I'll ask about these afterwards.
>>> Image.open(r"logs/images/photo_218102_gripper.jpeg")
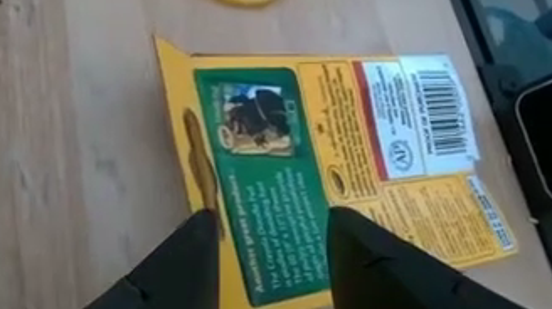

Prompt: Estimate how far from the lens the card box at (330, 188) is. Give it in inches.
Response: About 5.9 inches.

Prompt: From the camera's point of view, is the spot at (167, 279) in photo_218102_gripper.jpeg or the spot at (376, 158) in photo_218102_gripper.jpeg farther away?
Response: The spot at (376, 158) in photo_218102_gripper.jpeg.

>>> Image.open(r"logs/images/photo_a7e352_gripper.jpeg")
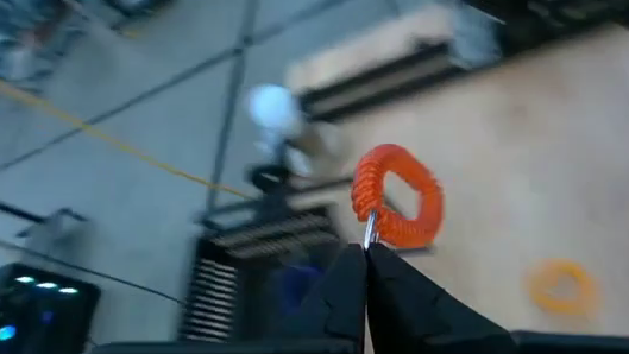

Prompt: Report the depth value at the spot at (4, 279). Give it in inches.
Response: About 75.6 inches.

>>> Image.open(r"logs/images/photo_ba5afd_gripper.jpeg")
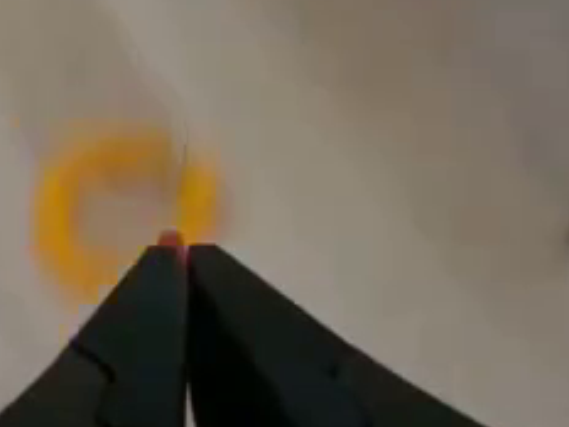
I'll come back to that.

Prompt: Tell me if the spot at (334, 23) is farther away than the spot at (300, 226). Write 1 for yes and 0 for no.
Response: 1

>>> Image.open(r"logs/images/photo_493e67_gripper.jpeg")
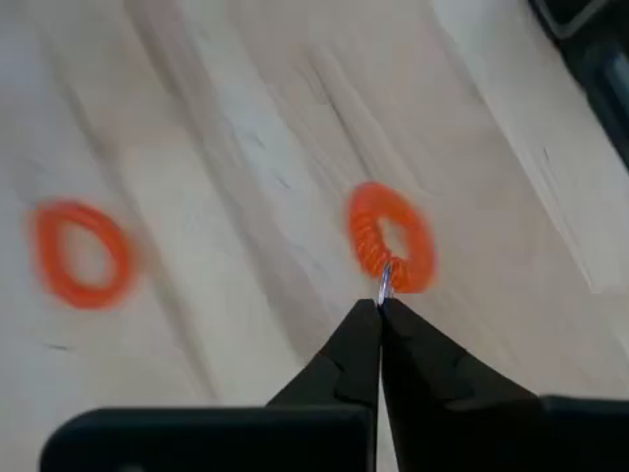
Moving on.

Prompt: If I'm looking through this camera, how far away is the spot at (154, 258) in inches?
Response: About 8.5 inches.

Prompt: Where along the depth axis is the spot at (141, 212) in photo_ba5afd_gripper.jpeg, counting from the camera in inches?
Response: About 8.7 inches.

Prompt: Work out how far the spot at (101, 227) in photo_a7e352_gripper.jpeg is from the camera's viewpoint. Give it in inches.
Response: About 102.2 inches.

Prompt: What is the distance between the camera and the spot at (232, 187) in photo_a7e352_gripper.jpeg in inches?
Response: About 80.9 inches.

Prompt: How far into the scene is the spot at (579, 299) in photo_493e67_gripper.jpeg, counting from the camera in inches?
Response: About 7.8 inches.

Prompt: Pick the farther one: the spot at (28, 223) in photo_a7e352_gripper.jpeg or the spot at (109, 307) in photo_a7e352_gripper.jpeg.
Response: The spot at (28, 223) in photo_a7e352_gripper.jpeg.

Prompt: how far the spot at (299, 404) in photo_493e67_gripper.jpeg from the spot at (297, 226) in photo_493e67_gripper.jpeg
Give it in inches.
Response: About 6.1 inches.

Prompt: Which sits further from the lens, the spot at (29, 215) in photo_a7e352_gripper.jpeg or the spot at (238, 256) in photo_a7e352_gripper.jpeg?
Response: The spot at (29, 215) in photo_a7e352_gripper.jpeg.

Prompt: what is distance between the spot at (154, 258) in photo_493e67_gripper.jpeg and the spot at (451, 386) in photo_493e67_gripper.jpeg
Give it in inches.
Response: About 7.2 inches.

